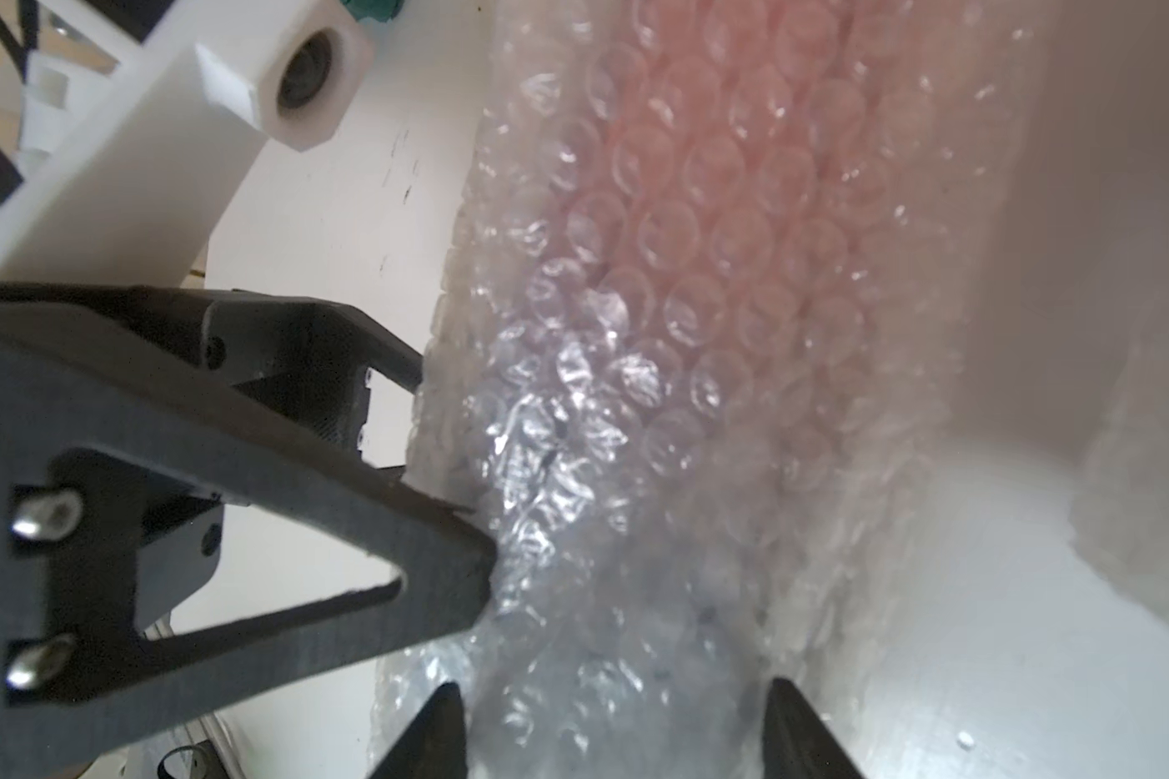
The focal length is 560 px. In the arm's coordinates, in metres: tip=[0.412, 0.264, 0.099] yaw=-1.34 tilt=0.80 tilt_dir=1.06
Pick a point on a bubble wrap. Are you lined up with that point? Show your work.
Bubble wrap: at (679, 106)
Going straight down, the gripper lands at: (786, 596)
Gap right in the picture ~ 0.021 m (as if seen from straight overhead; perspective puts the point's pixel left of the landing spot)
Gap up in the picture ~ 0.088 m
Picture right, in the arm's axes = (cos(yaw), sin(yaw)) = (cos(-1.34), sin(-1.34)) = (0.229, -0.973)
Picture up, in the arm's axes = (-sin(yaw), cos(yaw)) = (0.973, 0.229)
Move = gap right * picture right + gap up * picture up = 0.021 * (0.229, -0.973) + 0.088 * (0.973, 0.229) = (0.090, 0.000) m
Goal = tip + move = (0.412, 0.264) + (0.090, 0.000) = (0.502, 0.264) m
Distance to move = sqrt(0.090**2 + 0.000**2) = 0.090 m
Lined up (within 0.02 m)? 0.090 >= 0.02, so no
